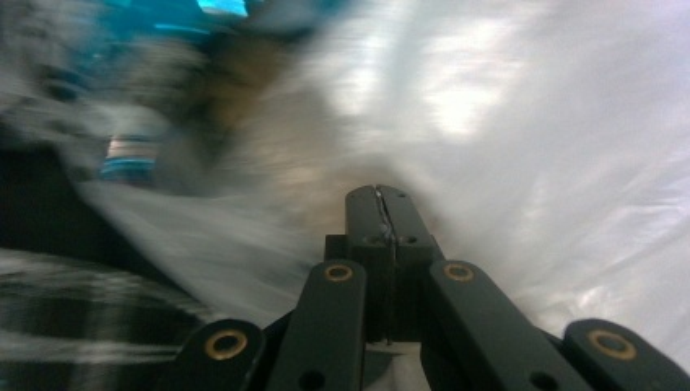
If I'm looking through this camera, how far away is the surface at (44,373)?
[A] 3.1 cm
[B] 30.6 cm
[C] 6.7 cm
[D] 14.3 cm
[D] 14.3 cm
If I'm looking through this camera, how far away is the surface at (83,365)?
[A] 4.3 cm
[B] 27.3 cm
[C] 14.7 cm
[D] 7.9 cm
[C] 14.7 cm
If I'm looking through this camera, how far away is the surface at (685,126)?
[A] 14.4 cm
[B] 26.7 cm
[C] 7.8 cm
[A] 14.4 cm
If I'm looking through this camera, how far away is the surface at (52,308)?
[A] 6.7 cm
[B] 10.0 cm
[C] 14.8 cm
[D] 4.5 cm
[C] 14.8 cm
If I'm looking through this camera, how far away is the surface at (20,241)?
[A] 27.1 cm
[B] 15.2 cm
[B] 15.2 cm
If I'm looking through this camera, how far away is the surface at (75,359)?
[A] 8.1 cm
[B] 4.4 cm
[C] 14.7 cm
[C] 14.7 cm
